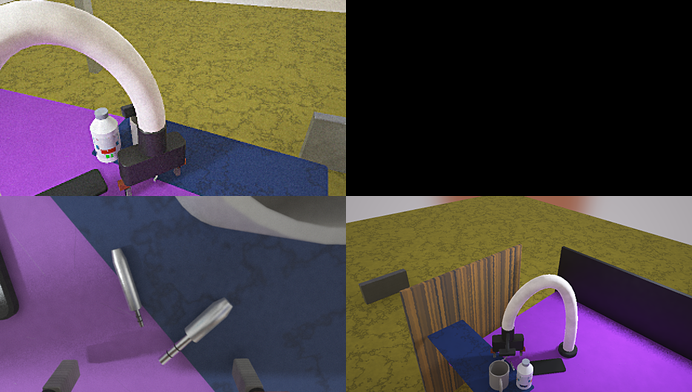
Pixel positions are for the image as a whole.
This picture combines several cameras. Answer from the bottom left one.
Question: Distance, pixel [116, 260] to the plug at [199, 327]? No need to be exact. Tell me briefly.
Answer: Roughly 65 millimetres in a straight line.

Question: Checking: how far is the plug at [199, 327] from my camera right now? No need to be exact. Tell me briefly.
Answer: About 132 millimetres.

Question: What is the distance between pixel [34, 230] and pixel [248, 243], measured point to point? No need to be exact. Tell me briefly.
Answer: It comes to 130 millimetres.

Question: Distance from camera: which is greater, pixel [219, 344] or pixel [304, 253]? Tell me briefly.
Answer: That would be pixel [219, 344].

Question: How far away does pixel [248, 243] sit from the point where this was shot? No need to be exact. Tell me briefly.
Answer: Roughly 126 millimetres.

Question: Which is nearest the camera out of pixel [57, 321] and pixel [116, 260]? Tell me briefly.
Answer: I'd say pixel [116, 260].

